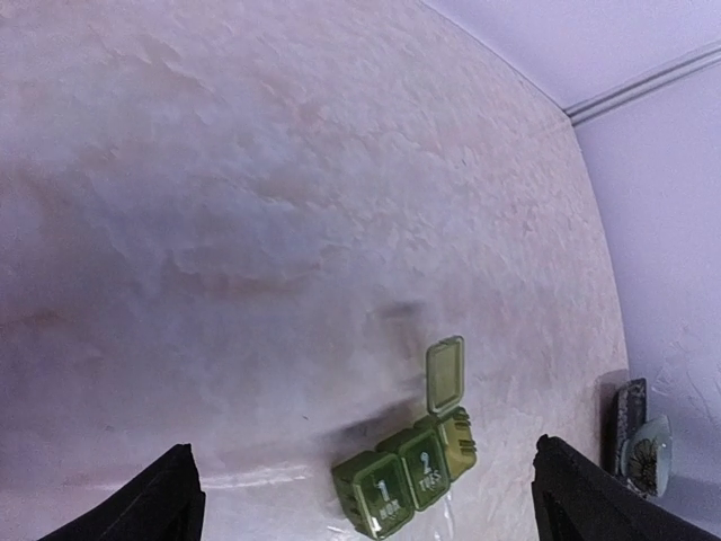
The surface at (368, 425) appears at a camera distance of 202 millimeters.
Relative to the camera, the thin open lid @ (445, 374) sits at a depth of 207 millimeters.
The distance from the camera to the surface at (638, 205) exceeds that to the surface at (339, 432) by 409 millimeters.
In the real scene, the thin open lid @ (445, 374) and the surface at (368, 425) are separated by 49 millimeters, point to point.
